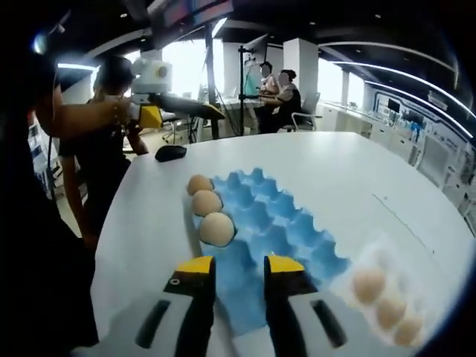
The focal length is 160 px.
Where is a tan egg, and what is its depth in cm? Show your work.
Position in the image: (205, 201)
Opposite edges: (192, 203), (221, 203)
Apparent size = 221 - 192 = 29 px
Physical size ≈ 3.8 cm
Depth = focal length × physical size / apparent size = 160 × 3.8 / 29 = 21.0 cm
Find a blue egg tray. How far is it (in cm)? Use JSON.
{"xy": [271, 226], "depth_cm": 17.9}
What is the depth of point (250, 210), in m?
0.212
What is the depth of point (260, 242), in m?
0.171
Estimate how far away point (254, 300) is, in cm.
11.7
